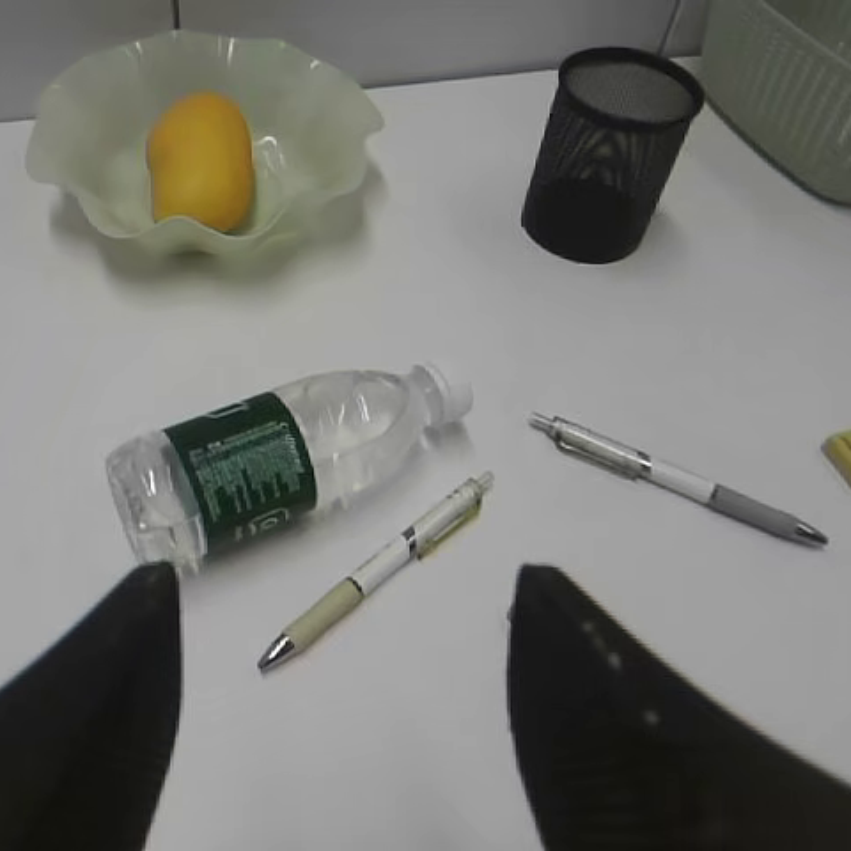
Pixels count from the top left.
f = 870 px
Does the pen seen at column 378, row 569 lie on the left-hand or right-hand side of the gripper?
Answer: right
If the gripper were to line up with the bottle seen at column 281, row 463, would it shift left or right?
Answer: left
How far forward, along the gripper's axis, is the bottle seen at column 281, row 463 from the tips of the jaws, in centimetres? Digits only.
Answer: 24.1
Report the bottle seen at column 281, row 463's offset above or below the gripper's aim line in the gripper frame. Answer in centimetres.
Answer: down: 8.8
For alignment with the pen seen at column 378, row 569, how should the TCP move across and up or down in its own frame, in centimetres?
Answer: right: 2.0 / down: 14.0
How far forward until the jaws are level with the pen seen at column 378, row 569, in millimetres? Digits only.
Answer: 239
